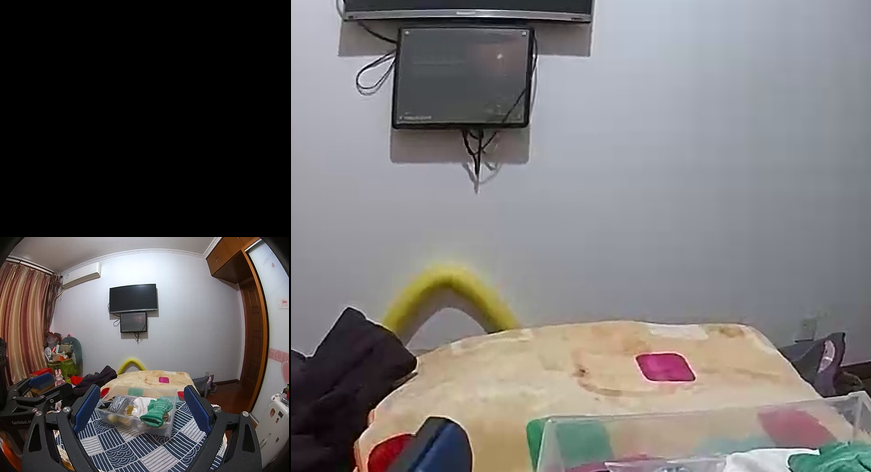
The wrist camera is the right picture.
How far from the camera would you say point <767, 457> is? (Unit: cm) About 33.1 cm
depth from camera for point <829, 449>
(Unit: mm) About 323 mm
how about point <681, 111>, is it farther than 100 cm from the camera Yep
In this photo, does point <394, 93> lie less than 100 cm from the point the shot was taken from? Nope
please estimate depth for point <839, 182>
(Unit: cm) About 184.6 cm
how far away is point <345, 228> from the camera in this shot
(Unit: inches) About 61.4 in
